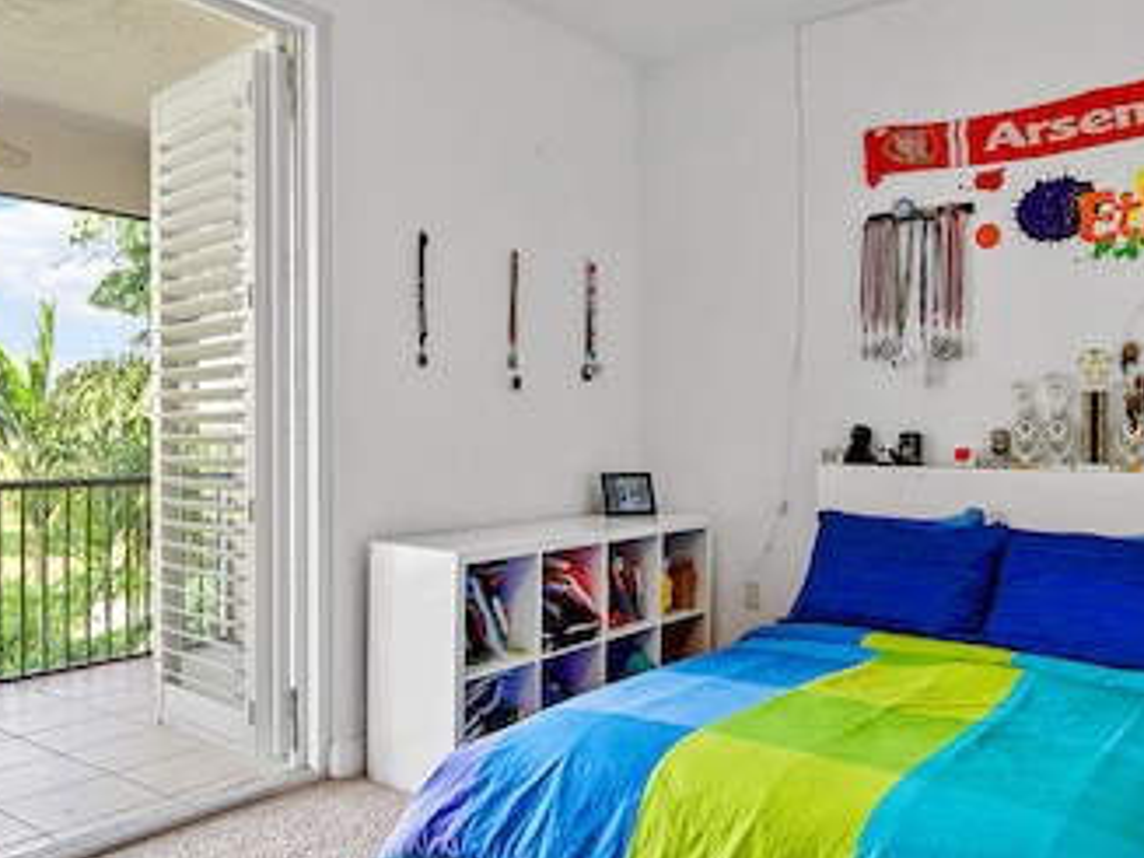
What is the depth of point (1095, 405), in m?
3.25
